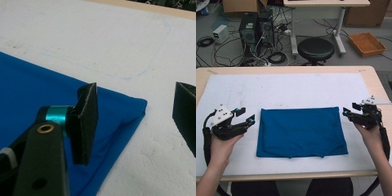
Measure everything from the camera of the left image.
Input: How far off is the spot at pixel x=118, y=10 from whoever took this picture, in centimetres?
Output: approximately 37.4 cm
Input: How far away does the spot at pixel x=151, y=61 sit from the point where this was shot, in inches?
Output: approximately 10.1 in
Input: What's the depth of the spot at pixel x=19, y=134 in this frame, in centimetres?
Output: approximately 20.0 cm
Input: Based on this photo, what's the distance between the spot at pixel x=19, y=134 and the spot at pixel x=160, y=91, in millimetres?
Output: approximately 170 mm
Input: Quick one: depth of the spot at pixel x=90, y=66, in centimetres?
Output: approximately 26.5 cm
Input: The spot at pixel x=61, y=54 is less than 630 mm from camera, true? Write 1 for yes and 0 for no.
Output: 1
